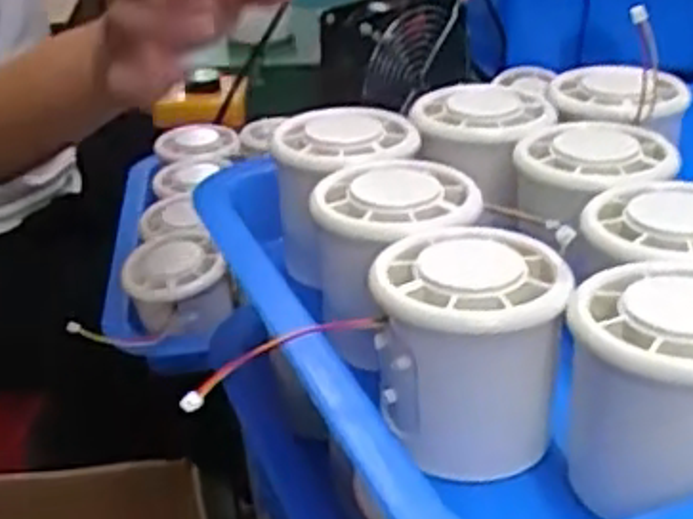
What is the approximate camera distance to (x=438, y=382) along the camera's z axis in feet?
0.998

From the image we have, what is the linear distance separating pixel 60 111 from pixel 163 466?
1.526 ft

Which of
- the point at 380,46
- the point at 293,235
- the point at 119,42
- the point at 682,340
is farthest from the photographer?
the point at 380,46

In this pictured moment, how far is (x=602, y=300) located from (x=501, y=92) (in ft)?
0.589

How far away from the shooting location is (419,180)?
372 mm

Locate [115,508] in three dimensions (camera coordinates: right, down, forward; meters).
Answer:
(-0.208, 0.225, 0.972)

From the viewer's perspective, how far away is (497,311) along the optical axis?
29.1 cm

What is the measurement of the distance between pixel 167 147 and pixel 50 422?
0.617 metres

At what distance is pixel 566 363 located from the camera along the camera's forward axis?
0.990 ft

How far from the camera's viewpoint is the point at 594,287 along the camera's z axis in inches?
11.89

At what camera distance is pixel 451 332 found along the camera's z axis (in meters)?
0.292

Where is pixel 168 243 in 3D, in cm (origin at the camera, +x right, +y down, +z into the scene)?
(-9.7, -0.9, 58.8)

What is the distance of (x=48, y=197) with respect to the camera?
1.100 metres

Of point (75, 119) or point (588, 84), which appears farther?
point (75, 119)

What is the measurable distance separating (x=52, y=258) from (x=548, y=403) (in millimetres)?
876

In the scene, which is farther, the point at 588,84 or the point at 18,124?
the point at 18,124

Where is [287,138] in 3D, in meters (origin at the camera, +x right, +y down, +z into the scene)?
(-0.023, -0.047, 0.417)

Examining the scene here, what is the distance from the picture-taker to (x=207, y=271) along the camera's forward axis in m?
0.554

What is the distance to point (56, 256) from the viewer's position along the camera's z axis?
1108 millimetres

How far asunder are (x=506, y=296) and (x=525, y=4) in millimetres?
732

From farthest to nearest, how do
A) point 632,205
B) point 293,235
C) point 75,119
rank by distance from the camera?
point 75,119 → point 293,235 → point 632,205

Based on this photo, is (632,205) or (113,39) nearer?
(632,205)

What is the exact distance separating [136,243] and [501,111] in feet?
0.860
